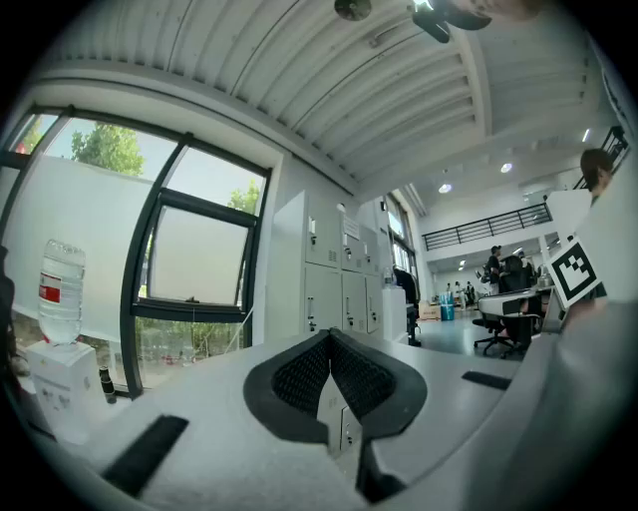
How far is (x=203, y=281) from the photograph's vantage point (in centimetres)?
107.5

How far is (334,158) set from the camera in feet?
5.748

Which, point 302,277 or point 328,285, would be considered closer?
point 302,277

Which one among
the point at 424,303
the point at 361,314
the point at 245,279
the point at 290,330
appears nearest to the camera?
the point at 290,330

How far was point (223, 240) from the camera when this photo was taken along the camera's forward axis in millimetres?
1198

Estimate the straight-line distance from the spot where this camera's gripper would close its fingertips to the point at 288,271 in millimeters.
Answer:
725

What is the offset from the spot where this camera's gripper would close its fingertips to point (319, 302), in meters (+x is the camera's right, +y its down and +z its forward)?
(-0.025, 0.193, 0.657)

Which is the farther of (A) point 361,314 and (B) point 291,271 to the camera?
(A) point 361,314

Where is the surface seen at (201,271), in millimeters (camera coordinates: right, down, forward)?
(-1016, 137, 1068)

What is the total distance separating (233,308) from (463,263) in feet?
22.422

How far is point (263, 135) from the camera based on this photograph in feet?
3.926

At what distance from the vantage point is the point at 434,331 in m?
2.623

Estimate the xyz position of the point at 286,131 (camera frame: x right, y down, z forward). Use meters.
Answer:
(-0.376, -1.299, 1.287)

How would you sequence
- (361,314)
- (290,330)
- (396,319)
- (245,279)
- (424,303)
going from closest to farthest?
1. (290,330)
2. (361,314)
3. (245,279)
4. (396,319)
5. (424,303)

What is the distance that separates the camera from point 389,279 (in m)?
1.432

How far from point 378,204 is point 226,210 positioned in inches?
106.66

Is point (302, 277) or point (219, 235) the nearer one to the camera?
point (302, 277)

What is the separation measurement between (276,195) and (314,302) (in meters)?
0.971

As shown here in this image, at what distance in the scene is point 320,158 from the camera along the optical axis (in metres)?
1.609

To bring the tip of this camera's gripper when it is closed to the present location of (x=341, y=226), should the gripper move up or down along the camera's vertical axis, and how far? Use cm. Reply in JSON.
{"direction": "up", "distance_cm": 26.2}

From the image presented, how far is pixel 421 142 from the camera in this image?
136.4cm

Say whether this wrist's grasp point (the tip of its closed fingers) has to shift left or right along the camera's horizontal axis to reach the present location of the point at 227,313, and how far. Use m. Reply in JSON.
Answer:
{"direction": "left", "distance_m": 0.734}

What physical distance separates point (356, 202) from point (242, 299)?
79.08 inches

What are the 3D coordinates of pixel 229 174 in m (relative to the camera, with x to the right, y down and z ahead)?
(-0.939, -0.826, 1.275)

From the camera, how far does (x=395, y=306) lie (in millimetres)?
1318

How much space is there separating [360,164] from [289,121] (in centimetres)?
104.7

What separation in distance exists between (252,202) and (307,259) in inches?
41.95
